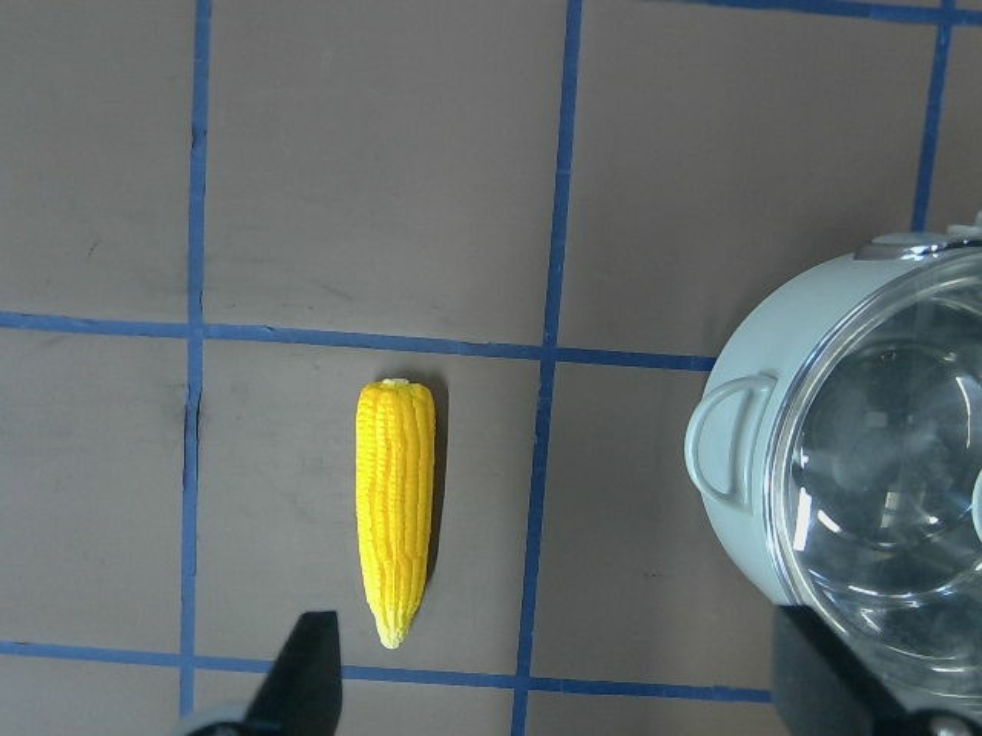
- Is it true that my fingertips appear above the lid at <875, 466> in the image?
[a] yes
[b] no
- b
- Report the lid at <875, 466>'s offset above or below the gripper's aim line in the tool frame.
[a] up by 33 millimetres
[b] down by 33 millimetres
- b
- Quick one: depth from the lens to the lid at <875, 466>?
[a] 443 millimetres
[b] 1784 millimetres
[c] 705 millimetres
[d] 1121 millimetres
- a
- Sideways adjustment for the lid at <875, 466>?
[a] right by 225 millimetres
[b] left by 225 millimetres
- a
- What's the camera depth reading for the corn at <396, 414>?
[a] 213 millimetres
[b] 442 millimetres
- b
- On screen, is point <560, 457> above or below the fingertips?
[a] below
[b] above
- b
